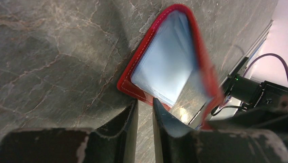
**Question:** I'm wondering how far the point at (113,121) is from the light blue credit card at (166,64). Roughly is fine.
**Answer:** about 90 millimetres

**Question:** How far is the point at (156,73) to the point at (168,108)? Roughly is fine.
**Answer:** about 65 millimetres

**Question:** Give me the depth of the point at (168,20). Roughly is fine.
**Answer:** about 132 millimetres

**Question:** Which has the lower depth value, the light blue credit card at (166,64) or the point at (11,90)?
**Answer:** the point at (11,90)

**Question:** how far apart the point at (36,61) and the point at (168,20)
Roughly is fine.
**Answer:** about 105 millimetres

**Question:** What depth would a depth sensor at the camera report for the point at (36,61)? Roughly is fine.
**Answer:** about 77 millimetres

